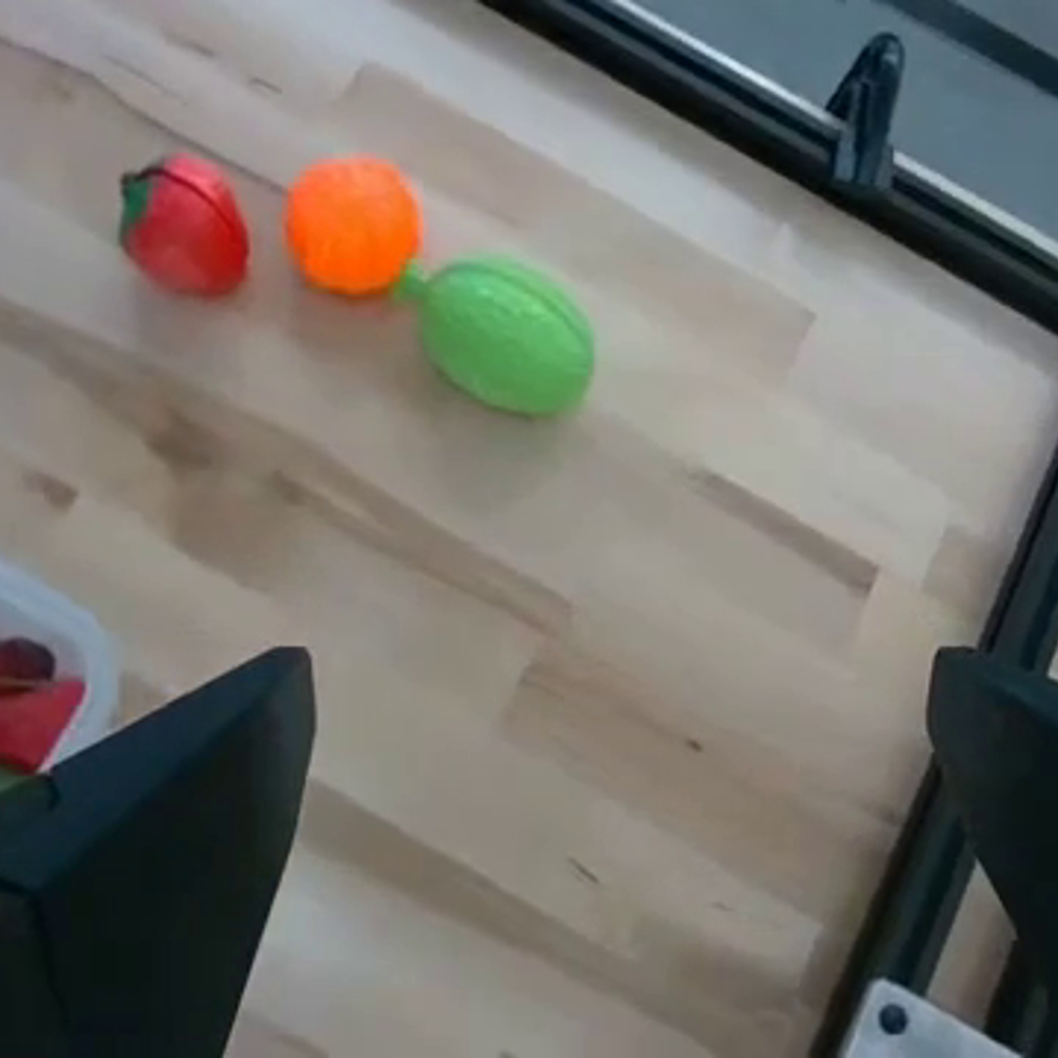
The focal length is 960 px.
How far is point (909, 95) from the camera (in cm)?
162.5
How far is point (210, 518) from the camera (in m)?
0.352
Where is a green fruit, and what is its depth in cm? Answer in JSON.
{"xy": [509, 342], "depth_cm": 34.6}
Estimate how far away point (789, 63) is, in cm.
160.4
